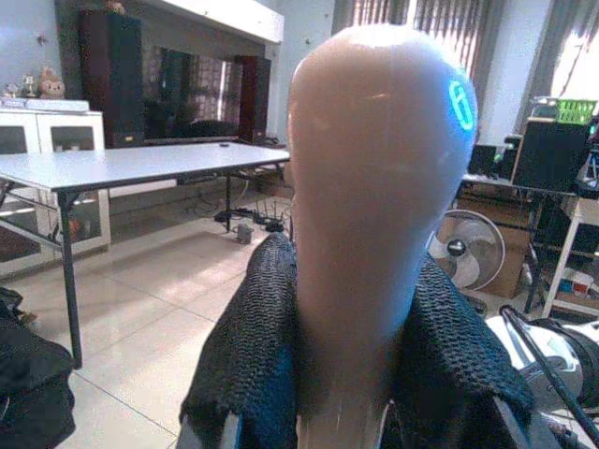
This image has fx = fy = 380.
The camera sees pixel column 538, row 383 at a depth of 25.6 centimetres.
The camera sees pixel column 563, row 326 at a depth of 30.9 centimetres.
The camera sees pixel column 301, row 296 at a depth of 6.7 centimetres.
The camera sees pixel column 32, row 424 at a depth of 92.3 centimetres.
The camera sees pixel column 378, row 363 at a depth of 6.8 centimetres.
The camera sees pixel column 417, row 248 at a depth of 6.0 centimetres.
